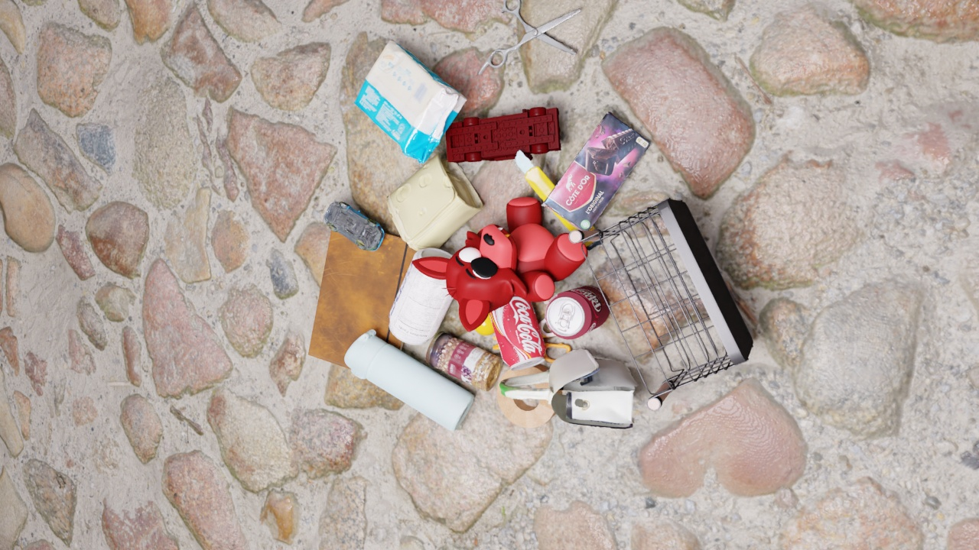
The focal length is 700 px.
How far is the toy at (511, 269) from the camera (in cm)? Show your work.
Edge pixels: (460, 322), (583, 245)
Actual size across the line of sight ≈ 19.7 cm
Size in pixels = √((583 − 460)² + (322 − 245)²) = 145 px
Distance from the camera = focal length × actual size / size in pixels = 700 × 19.7 / 145 = 95.1 cm
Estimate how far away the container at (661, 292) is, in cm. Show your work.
Edge pixels: (631, 215), (706, 377)
Actual size across the line of sight ≈ 22.5 cm
Size in pixels = √((706 − 631)² + (377 − 215)²) = 179 px
Distance from the camera = focal length × actual size / size in pixels = 700 × 22.5 / 179 = 88.0 cm
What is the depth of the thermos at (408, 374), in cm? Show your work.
Edge pixels: (351, 344), (465, 417)
Actual size across the line of sight ≈ 20.9 cm
Size in pixels = √((465 − 351)² + (417 − 344)²) = 135 px
Distance from the camera = focal length × actual size / size in pixels = 700 × 20.9 / 135 = 108.4 cm
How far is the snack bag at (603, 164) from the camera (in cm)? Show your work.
Edge pixels: (630, 127), (565, 219)
Actual size across the line of sight ≈ 15.3 cm
Size in pixels = √((630 − 565)² + (219 − 127)²) = 113 px
Distance from the camera = focal length × actual size / size in pixels = 700 × 15.3 / 113 = 94.8 cm
